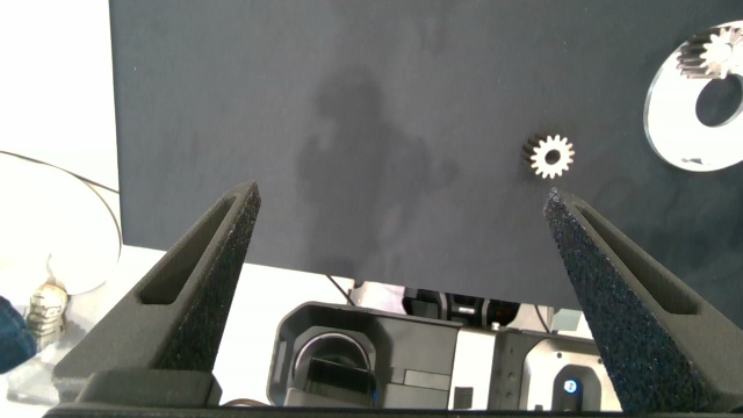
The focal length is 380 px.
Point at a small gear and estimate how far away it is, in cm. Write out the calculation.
Location: (548, 152)
Endpoints: (524, 158), (572, 155)
Span in pixels = √((572 - 524)² + (158 - 155)²) = 48 px
Real span ≈ 4.5 cm
Depth = focal length × real span / span in pixels = 380 × 4.5 / 48 = 35.6 cm
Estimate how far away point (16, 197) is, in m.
1.221
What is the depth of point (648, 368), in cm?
7.7
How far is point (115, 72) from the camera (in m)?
0.351
